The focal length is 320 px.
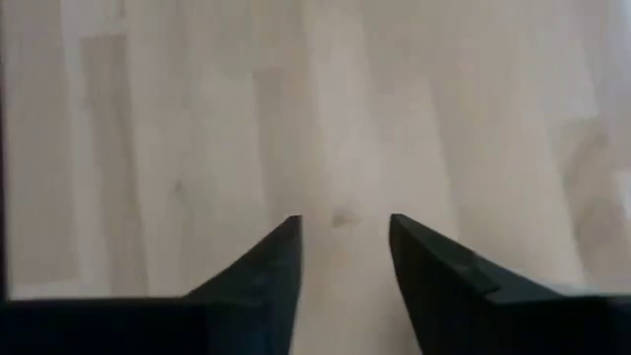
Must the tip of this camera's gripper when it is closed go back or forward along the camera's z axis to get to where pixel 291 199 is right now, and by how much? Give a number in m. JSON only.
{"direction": "forward", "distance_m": 0.132}

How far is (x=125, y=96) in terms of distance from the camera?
0.792 feet

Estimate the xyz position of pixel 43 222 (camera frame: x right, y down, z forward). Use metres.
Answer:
(-0.194, 0.032, 0.227)

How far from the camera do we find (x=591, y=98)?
0.877 feet

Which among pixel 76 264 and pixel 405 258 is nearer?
pixel 405 258

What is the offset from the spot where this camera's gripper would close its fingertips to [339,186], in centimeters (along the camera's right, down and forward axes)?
(0.8, -1.2, 13.6)

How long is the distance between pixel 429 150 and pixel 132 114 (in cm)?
23.0

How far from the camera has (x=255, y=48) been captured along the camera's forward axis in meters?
0.253

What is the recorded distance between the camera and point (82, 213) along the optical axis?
23.0 centimetres

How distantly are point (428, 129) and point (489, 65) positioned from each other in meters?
0.078

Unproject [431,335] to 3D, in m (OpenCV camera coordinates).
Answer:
(0.029, 0.039, 0.078)

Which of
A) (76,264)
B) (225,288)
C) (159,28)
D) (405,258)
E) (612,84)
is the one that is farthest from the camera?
(612,84)

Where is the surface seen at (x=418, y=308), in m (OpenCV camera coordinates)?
(0.027, 0.034, 0.084)

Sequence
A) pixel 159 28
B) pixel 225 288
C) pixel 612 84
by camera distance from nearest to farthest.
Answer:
1. pixel 225 288
2. pixel 159 28
3. pixel 612 84

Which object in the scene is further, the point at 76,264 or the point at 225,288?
the point at 76,264

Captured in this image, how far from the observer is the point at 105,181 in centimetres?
23.3

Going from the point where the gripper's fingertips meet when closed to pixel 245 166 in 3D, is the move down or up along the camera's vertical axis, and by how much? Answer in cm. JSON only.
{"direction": "up", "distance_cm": 2.8}

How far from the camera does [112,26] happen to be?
0.247m

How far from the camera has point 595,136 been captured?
0.264m

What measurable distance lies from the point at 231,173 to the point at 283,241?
6.58 inches

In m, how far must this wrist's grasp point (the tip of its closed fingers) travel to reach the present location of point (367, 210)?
0.138

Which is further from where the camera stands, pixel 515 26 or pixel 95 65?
pixel 515 26

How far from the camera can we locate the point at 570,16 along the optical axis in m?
0.275

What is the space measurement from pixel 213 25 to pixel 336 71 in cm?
10.4

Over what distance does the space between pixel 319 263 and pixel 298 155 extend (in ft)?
0.272

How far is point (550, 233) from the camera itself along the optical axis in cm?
25.2

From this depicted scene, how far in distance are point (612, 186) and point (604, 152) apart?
2.9cm
